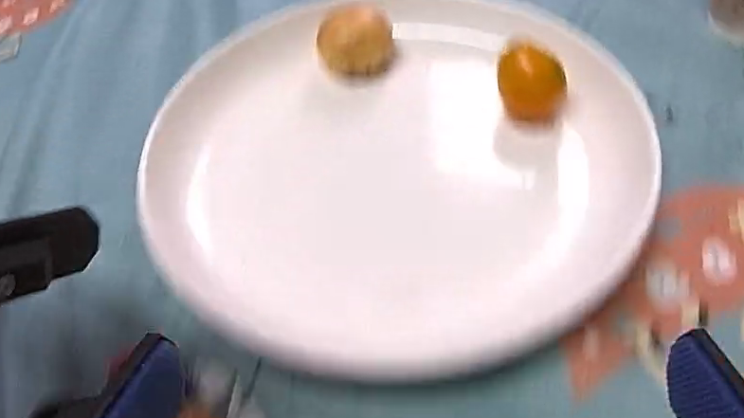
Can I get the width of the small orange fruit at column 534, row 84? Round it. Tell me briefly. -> It measures about 0.04 m.
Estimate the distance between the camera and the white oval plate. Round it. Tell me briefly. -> Approximately 0.27 m.
